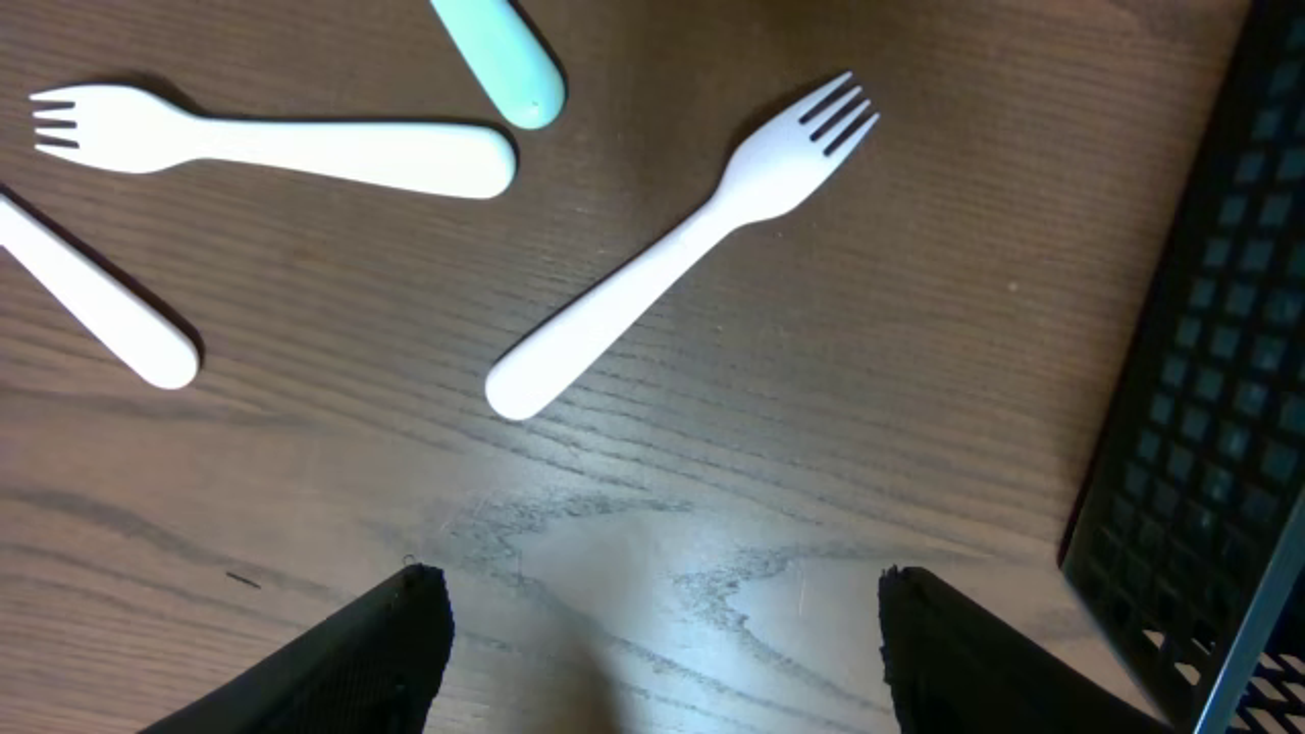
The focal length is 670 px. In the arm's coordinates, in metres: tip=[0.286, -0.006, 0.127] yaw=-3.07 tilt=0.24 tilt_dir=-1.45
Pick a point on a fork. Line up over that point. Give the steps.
Fork: pixel (796, 151)
Where the gripper would land: (660, 379)
Gap right in the image ≈ 0.041 m
Gap up in the image ≈ 0.075 m
Image right, in the arm's axes = (cos(yaw), sin(yaw)) = (cos(-3.07), sin(-3.07)) = (-0.997, -0.072)
Image up, in the arm's axes = (-sin(yaw), cos(yaw)) = (0.072, -0.997)
Move = gap right * image right + gap up * image up = 0.041 * (-0.997, -0.072) + 0.075 * (0.072, -0.997) = (-0.035, -0.078) m
New position = tip + move = (0.286, -0.006) + (-0.035, -0.078) = (0.251, -0.084) m
Length of the move = sqrt((-0.035)^2 + (-0.078)^2) = 0.085 m
Lined up already (within 0.02 m)? 0.085 >= 0.02, so no
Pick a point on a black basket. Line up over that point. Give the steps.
Black basket: pixel (1185, 541)
Where the gripper would land: (660, 379)
Gap right in the image ≈ 0.148 m
Gap up in the image ≈ -0.032 m
Image right, in the arm's axes = (cos(yaw), sin(yaw)) = (cos(-3.07), sin(-3.07)) = (-0.997, -0.072)
Image up, in the arm's axes = (-sin(yaw), cos(yaw)) = (0.072, -0.997)
Move = gap right * image right + gap up * image up = 0.148 * (-0.997, -0.072) + (-0.032) * (0.072, -0.997) = (-0.150, 0.021) m
New position = tip + move = (0.286, -0.006) + (-0.150, 0.021) = (0.136, 0.015) m
Length of the move = sqrt((-0.150)^2 + 0.021^2) = 0.151 m
Lined up already (within 0.02 m)? 0.151 >= 0.02, so no
